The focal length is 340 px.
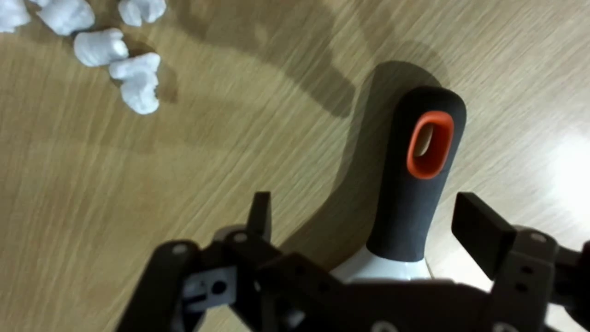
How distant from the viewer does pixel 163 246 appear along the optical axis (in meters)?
0.11

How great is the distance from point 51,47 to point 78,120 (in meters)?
0.05

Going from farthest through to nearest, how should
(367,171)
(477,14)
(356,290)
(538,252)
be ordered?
1. (367,171)
2. (477,14)
3. (538,252)
4. (356,290)

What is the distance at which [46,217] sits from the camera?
0.27 meters

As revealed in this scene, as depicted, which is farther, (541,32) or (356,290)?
(541,32)

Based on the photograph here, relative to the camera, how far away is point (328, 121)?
0.21m

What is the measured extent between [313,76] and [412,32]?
2.28 inches

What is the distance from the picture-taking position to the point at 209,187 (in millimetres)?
239

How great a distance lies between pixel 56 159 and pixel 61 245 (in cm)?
8.4

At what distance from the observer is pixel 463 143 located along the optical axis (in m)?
0.21

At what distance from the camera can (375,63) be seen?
7.51 inches

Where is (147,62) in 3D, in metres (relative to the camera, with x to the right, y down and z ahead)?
(-0.087, -0.060, 0.195)

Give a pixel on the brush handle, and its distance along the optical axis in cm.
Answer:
(401, 217), 19.9 cm

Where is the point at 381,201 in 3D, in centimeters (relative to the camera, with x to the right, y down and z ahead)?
(5.0, 2.1, 20.6)

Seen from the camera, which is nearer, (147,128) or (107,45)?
(107,45)

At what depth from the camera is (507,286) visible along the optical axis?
8.5 centimetres

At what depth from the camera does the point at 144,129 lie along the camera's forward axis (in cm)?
22.3

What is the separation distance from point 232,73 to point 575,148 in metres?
0.21
